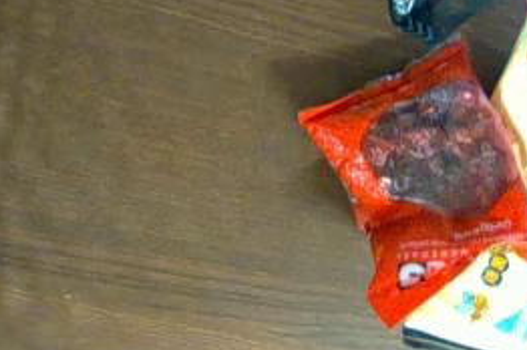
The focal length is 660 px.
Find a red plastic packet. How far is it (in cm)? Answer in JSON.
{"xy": [409, 135], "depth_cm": 35.5}
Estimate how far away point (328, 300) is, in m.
0.39
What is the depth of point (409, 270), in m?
0.33
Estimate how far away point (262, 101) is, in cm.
39.3
